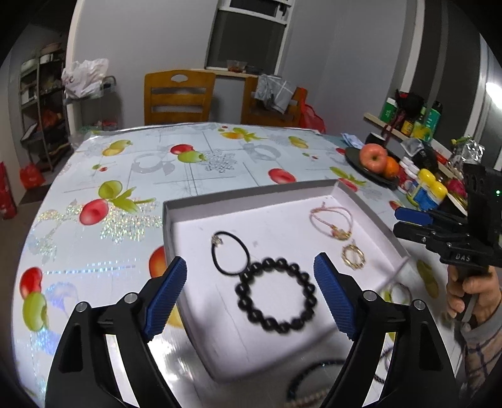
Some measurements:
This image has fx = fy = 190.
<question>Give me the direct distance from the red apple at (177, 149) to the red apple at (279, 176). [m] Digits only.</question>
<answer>0.224</answer>
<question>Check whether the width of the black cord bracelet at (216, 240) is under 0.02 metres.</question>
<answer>No.</answer>
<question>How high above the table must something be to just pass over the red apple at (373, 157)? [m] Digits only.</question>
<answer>0.092</answer>
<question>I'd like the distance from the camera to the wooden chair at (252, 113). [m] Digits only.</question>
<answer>1.147</answer>
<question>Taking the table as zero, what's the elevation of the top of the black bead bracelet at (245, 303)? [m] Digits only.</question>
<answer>0.016</answer>
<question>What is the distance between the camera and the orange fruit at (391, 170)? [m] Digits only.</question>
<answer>0.456</answer>
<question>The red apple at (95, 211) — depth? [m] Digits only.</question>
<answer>0.214</answer>
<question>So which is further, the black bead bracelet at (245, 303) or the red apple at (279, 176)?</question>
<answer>red apple</answer>
